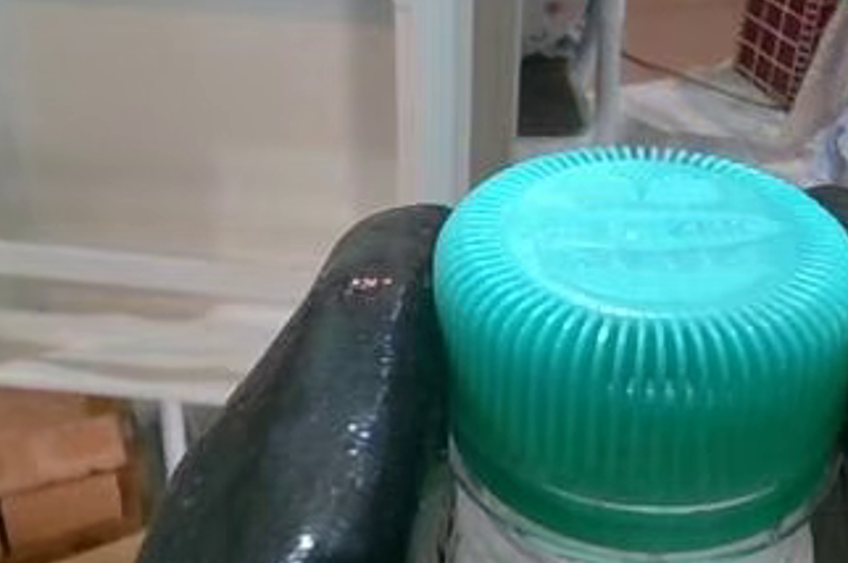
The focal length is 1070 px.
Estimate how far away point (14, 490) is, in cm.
87.6
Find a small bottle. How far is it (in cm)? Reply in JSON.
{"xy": [651, 311], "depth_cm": 6.7}
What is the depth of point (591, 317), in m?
0.07
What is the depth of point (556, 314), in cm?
6.8
